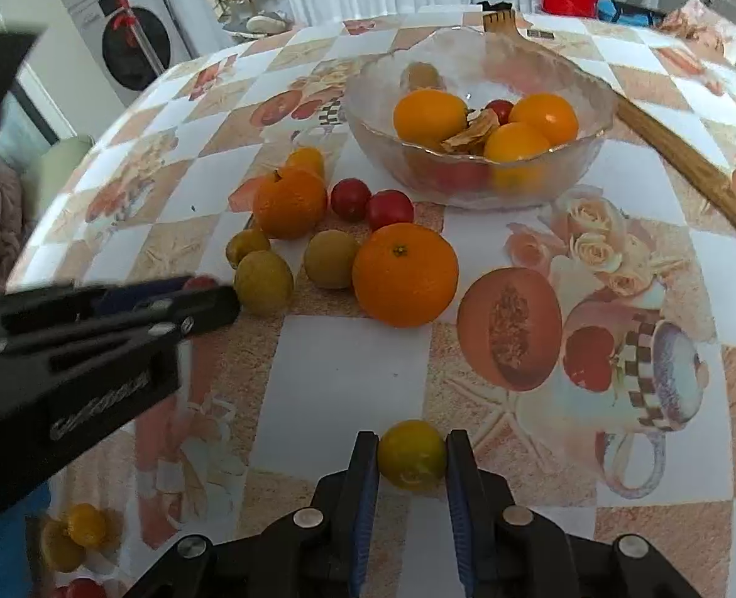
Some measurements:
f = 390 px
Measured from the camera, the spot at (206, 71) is 0.380 m away.
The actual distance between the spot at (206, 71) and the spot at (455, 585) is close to 0.517 m.
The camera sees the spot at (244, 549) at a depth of 0.066 m.
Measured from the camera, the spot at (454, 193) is 0.151 m away.
